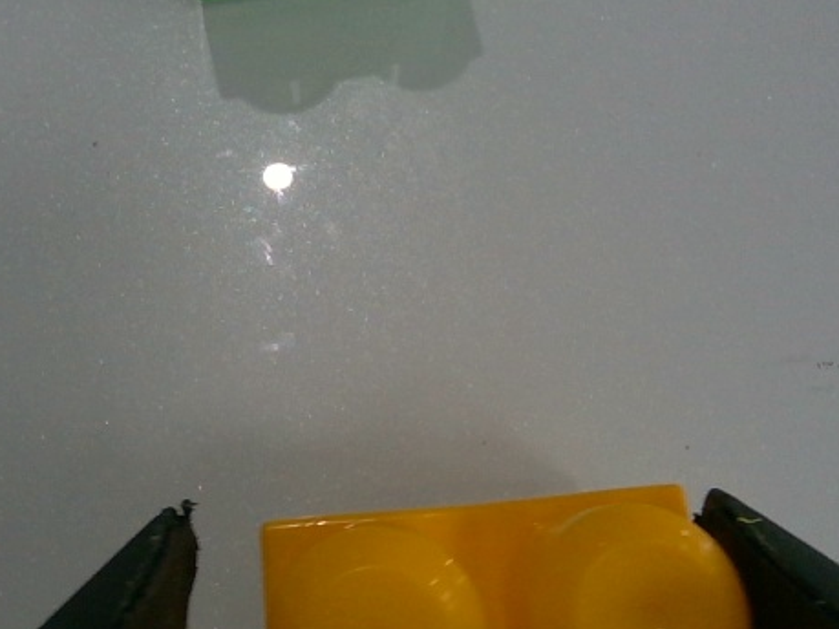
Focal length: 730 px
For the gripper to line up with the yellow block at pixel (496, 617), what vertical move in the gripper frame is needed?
0.8 cm down relative to the gripper axis.
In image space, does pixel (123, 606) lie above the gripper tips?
No.
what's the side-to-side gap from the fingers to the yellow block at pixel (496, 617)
Roughly 0.9 cm to the right for the yellow block at pixel (496, 617).
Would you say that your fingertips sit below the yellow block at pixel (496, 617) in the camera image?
No.
